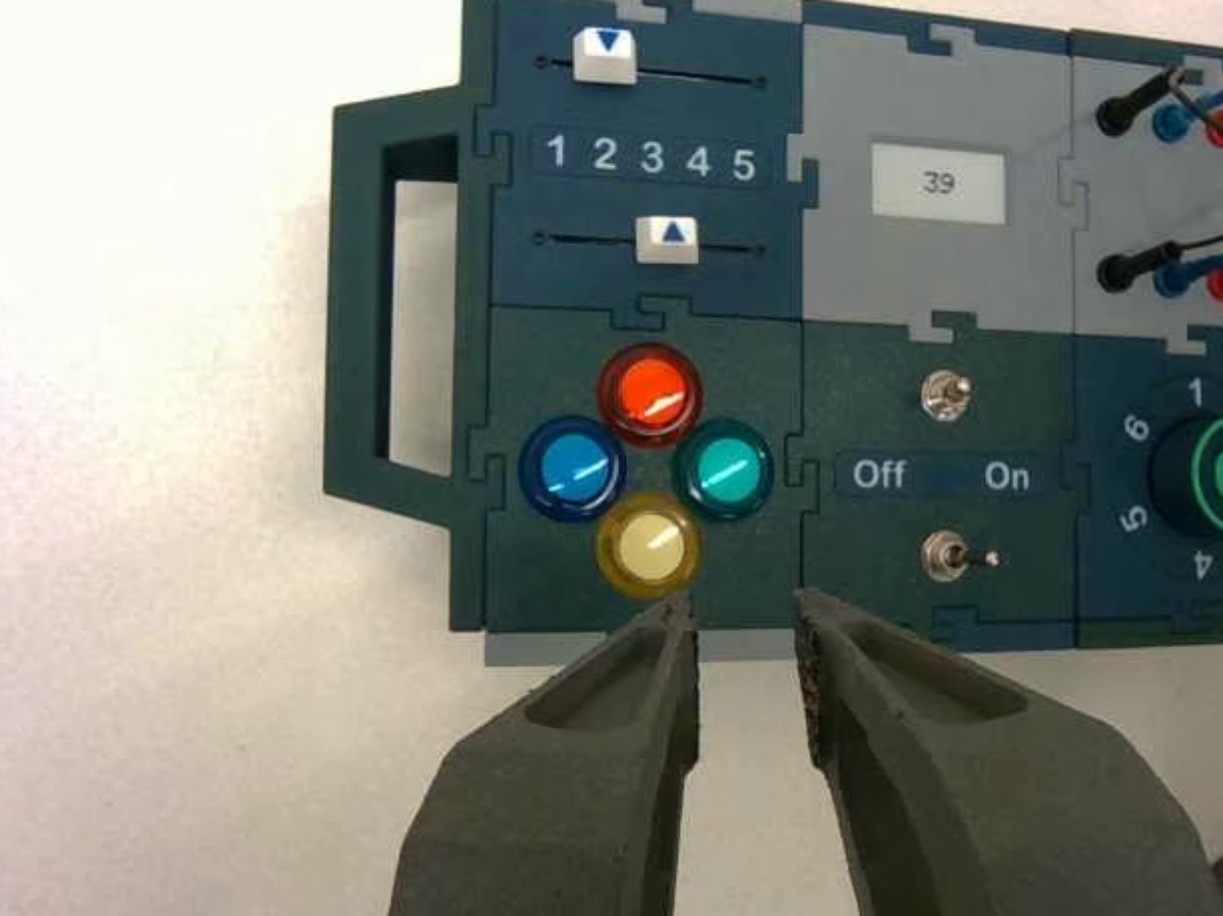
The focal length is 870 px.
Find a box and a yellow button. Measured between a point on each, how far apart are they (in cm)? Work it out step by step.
Box: at (934, 114), depth ≈ 29.6 cm
Yellow button: at (645, 551), depth ≈ 26.4 cm
Offset in the image plane ≈ 17.7 cm
Depth offset = 29.6 − 26.4 = 3.2 cm
Total distance = √(offset in the image plane² + depth offset²) = √(17.7² + 3.2²) = 18.0 cm
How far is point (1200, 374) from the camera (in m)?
0.313
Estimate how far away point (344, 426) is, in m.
0.257
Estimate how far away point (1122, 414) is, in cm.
30.7
